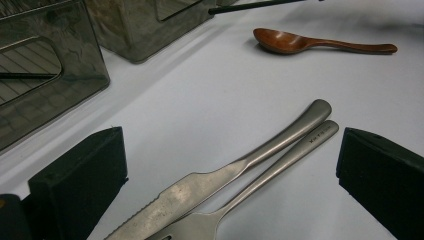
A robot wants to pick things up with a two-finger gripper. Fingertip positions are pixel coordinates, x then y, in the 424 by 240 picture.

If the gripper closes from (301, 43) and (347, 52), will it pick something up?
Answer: No

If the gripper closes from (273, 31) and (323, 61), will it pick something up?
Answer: Yes

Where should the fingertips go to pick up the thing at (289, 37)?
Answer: [[317, 36], [331, 61]]

